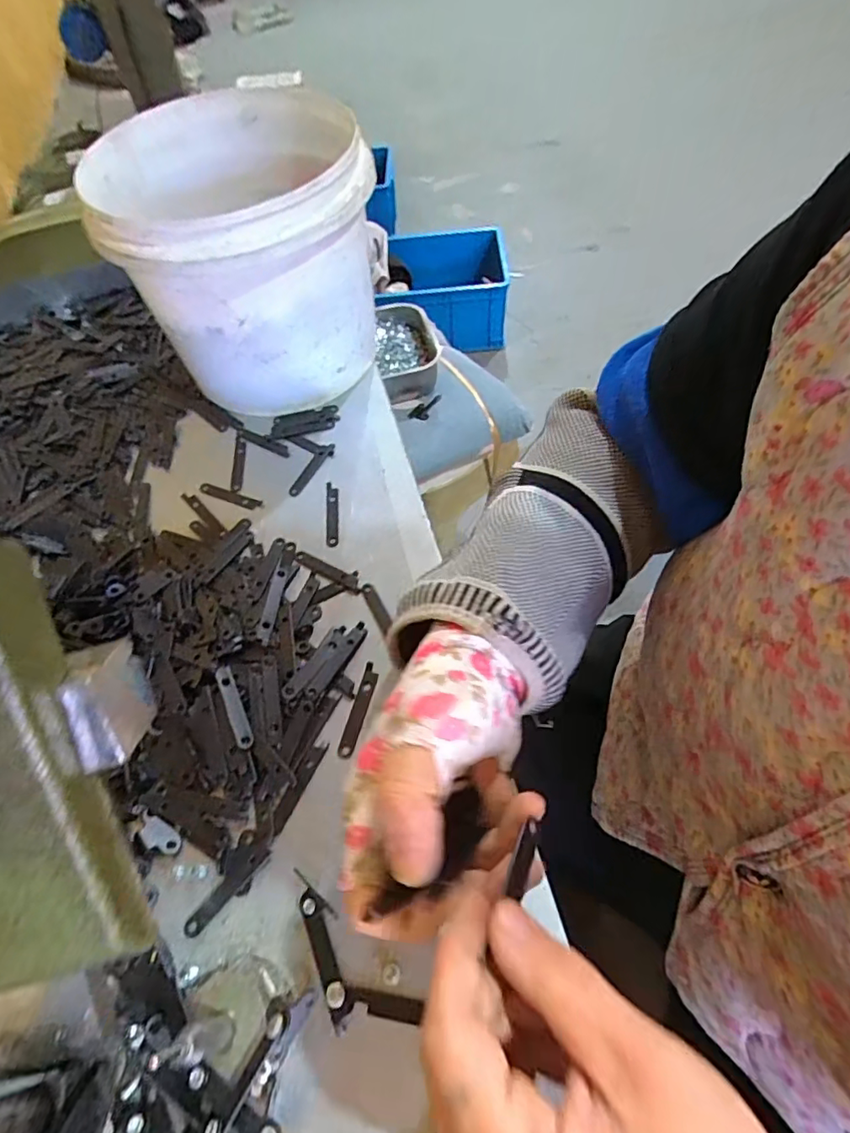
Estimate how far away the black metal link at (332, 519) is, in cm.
39.4
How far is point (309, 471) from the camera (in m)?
0.42
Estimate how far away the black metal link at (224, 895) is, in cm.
27.4
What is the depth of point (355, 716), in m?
0.32
